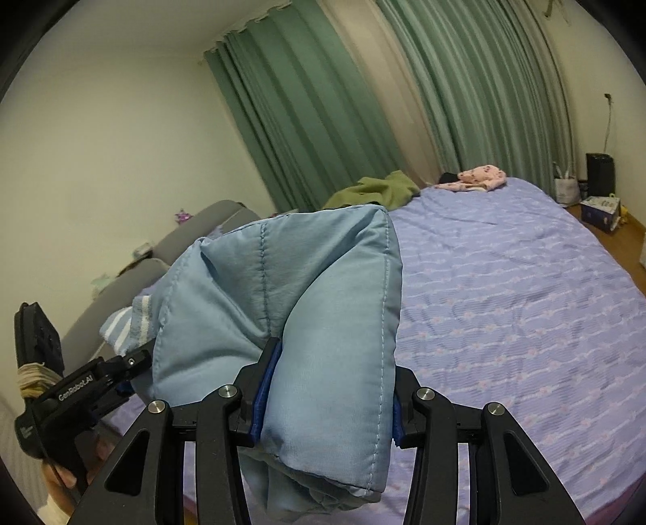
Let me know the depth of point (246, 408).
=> About 7.8 centimeters from the camera.
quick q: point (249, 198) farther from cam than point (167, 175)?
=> Yes.
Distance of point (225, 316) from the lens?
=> Somewhere near 12.9 centimeters.
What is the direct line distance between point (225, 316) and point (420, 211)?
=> Roughly 117.1 centimeters in a straight line.
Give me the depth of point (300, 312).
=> That's 11.9 centimeters.
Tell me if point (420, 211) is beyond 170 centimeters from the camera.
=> No.
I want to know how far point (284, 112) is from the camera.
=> 193.3 centimeters from the camera.
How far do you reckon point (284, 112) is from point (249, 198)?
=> ~93.1 centimeters
